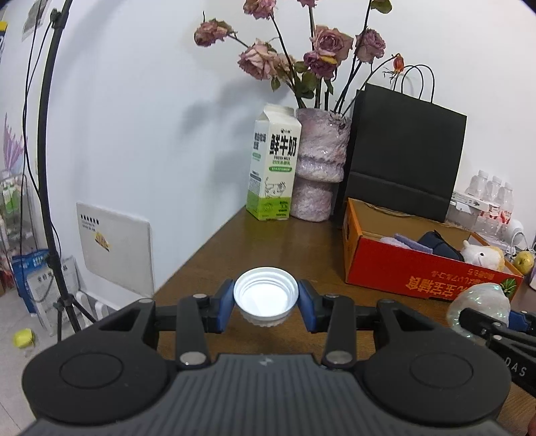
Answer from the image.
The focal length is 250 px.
Query: Determine the length of the milk carton. Report lengths in cm. A rough figure will do. Leave out the unit.
Result: 24
Query: To pick up the milk carton, how wide is it across? Report lengths in cm. A rough figure will do. Leave out the unit.
Result: 9
Query: Please determine how far apart the plush toy at column 475, row 252 and the milk carton at column 276, row 138 are. Report lengths in cm. A rough figure will do. Leave out the unit.
Result: 41
